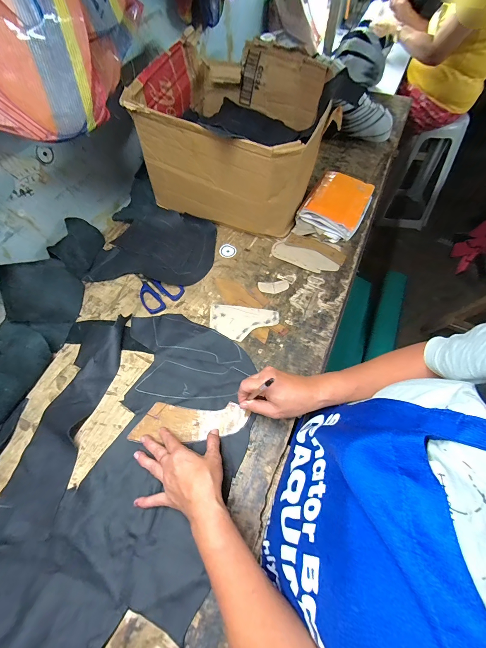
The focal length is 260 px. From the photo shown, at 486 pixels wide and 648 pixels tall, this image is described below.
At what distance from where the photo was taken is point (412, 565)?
0.530ft

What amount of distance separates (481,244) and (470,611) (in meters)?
1.803

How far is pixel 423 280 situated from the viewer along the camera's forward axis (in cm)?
147.4

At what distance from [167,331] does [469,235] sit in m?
1.677

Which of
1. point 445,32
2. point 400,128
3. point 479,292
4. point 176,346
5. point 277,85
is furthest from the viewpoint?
point 479,292

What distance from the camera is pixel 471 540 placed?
0.159 metres

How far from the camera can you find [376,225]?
165.6 cm

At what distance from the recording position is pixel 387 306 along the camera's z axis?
1.434 m

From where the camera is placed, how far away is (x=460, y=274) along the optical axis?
1.482 m

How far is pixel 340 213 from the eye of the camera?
2.017 feet

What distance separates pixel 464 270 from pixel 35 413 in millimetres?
1933

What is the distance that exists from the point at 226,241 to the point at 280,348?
12.25 inches

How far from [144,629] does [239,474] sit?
18.9cm

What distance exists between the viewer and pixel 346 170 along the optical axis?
30.87 inches

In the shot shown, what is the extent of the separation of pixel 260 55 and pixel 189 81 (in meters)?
0.197

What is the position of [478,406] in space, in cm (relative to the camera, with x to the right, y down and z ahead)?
(17.7, 6.2, 20.1)

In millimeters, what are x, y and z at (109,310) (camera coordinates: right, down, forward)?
(-279, -30, 547)

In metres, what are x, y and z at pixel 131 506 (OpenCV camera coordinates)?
(-0.157, 0.254, 0.372)

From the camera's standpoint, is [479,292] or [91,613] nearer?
[91,613]

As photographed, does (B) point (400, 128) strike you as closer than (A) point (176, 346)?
No

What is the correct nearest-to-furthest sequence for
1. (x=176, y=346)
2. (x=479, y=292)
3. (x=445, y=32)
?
(x=176, y=346), (x=445, y=32), (x=479, y=292)

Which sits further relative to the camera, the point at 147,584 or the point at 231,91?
the point at 231,91

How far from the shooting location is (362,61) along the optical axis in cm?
93.0
